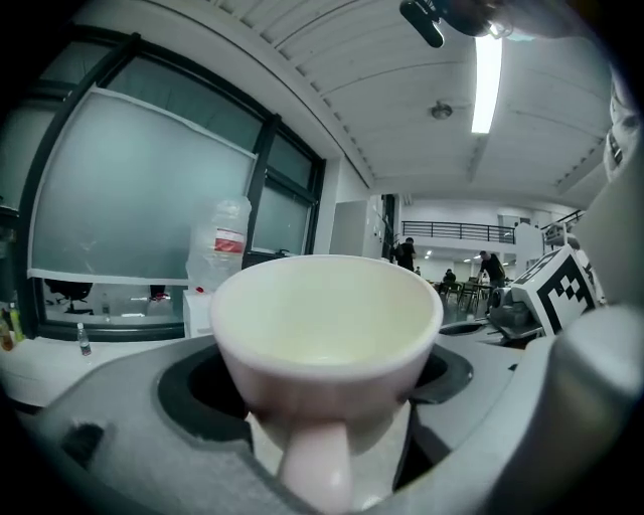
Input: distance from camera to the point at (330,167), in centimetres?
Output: 195
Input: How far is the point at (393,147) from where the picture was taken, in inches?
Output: 72
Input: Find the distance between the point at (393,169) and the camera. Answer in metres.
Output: 2.35
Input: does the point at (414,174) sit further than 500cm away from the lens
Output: no
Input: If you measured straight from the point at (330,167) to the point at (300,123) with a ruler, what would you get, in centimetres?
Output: 72
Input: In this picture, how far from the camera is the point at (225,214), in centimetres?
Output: 59
